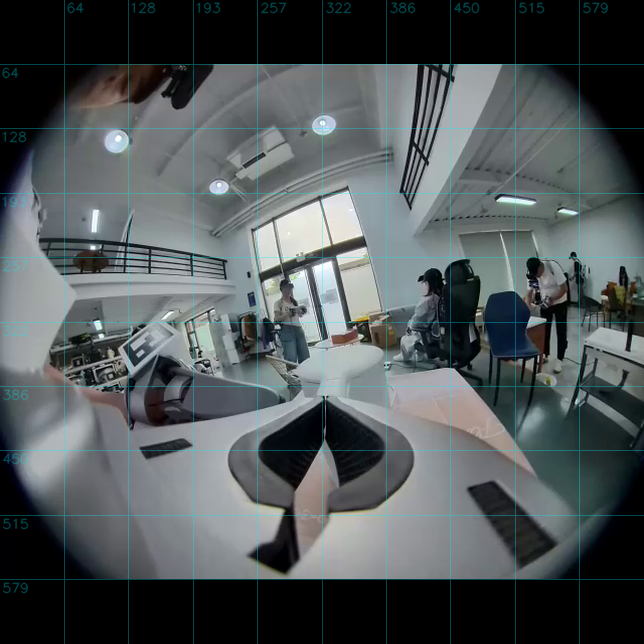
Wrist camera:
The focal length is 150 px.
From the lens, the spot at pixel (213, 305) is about five hundred eleven centimetres away.
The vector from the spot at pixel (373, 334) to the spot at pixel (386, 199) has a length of three hundred fifty-seven centimetres.
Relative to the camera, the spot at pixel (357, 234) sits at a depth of three hundred eighty-three centimetres.
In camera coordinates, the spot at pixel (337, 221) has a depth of three hundred ninety-four centimetres.
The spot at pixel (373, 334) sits three hundred seventeen centimetres from the camera.
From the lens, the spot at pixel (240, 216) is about four hundred five centimetres away.
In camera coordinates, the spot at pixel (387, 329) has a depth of three hundred seven centimetres.
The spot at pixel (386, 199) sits three hundred twenty-two centimetres from the camera.
